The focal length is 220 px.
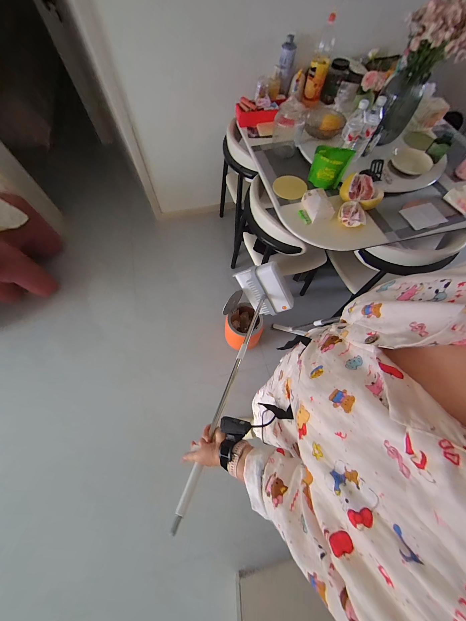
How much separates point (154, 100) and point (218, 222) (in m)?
0.968

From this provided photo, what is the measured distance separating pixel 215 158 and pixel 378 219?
1376 millimetres

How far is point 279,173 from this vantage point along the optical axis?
116.9 cm

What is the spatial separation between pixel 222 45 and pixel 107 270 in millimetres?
1889

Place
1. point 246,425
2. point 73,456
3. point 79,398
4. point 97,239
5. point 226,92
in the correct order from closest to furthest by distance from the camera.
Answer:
point 246,425 < point 226,92 < point 73,456 < point 79,398 < point 97,239

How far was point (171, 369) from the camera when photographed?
1373 mm

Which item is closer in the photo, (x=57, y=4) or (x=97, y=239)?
(x=57, y=4)

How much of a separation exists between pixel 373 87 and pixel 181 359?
185.5 cm

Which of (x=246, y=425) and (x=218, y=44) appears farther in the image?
(x=218, y=44)

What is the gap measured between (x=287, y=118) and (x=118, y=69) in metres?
0.925

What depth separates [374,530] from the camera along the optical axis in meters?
0.180

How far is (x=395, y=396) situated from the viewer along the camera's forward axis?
0.591 feet

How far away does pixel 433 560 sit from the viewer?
0.490 ft

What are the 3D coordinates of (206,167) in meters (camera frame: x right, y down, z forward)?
(-0.213, -1.165, 1.779)

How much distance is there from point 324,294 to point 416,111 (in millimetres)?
1055

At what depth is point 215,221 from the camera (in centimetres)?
212.3

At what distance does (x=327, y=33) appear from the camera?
3.653 ft

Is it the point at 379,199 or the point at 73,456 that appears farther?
the point at 73,456

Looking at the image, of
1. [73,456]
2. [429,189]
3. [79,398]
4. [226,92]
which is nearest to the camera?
[429,189]

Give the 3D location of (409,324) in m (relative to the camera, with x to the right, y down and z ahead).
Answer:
(0.196, 0.015, 0.244)

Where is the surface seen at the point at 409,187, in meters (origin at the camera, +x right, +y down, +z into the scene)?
(0.809, -0.568, 1.005)

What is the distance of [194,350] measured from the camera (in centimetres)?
142.0

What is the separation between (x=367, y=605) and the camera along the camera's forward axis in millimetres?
166
